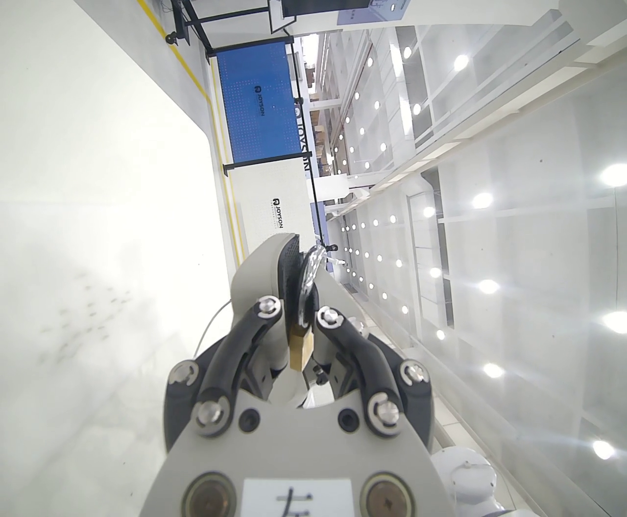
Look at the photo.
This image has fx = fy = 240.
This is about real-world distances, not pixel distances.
direct distance point 487,98–point 289,165	3.0 m
point 432,339 distance from lens	5.1 m
point 289,165 z distance from camera	3.0 m
more remote of point 176,428 and point 420,76	point 420,76
depth of point 504,133	3.2 m
distance from camera to point 487,98	3.1 m
point 420,76 → point 504,133 length	1.8 m
point 215,153 z distance from camera	2.8 m
